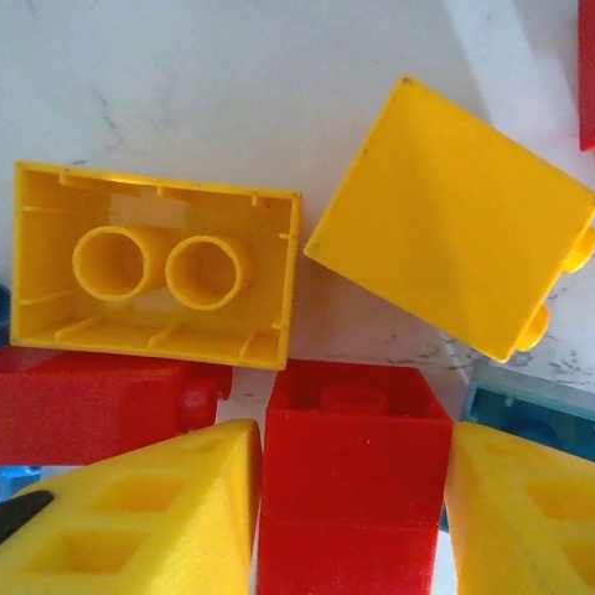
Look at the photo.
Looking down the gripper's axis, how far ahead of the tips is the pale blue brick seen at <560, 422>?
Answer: 6 mm.
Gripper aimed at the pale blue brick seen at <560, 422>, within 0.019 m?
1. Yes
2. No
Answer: 2. No
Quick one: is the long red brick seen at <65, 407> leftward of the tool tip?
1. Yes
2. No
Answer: 1. Yes
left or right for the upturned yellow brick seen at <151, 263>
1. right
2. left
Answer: 2. left
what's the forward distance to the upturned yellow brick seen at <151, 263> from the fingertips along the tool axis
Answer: 7 mm.
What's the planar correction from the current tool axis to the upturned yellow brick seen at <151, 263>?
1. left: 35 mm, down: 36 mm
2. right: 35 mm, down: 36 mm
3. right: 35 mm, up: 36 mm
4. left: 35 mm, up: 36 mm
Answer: 4. left: 35 mm, up: 36 mm
